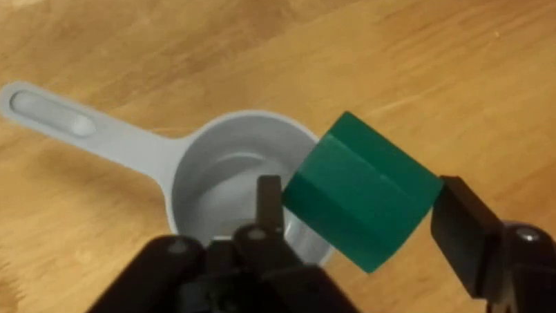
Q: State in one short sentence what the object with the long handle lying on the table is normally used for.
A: It is normally used for measuring or scooping ingredients.
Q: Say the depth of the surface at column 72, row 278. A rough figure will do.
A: I'd estimate 27 cm.
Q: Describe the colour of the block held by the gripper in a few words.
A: Dark green
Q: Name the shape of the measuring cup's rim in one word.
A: Round
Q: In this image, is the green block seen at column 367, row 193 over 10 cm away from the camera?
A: yes
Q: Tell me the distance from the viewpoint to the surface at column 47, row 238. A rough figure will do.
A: The camera is 27 cm from the surface at column 47, row 238.
